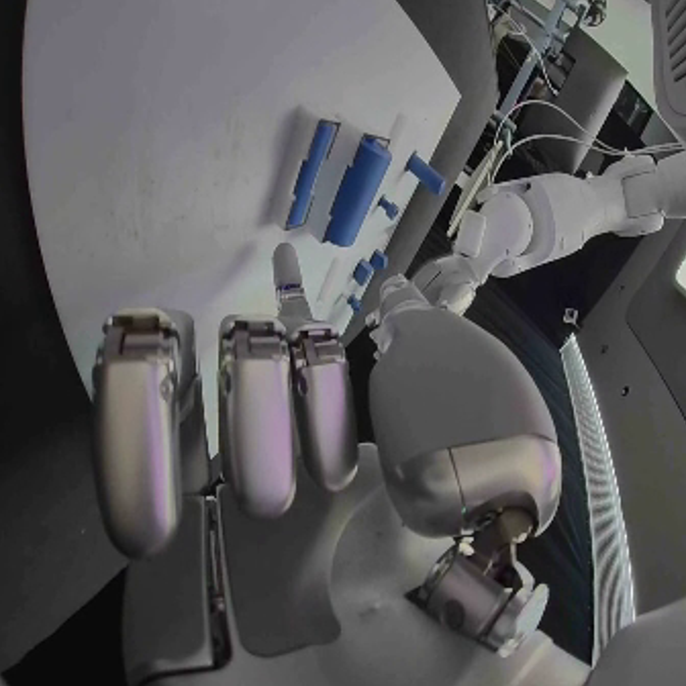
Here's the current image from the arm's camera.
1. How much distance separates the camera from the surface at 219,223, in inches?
Somewhere near 4.7 inches.
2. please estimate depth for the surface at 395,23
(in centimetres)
11.9 centimetres from the camera.
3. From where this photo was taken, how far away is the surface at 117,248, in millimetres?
Approximately 81 millimetres.
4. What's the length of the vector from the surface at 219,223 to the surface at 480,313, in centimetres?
Somewhere around 230.8 centimetres.
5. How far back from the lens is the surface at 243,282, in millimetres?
166 millimetres from the camera.
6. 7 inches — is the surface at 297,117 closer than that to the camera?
yep
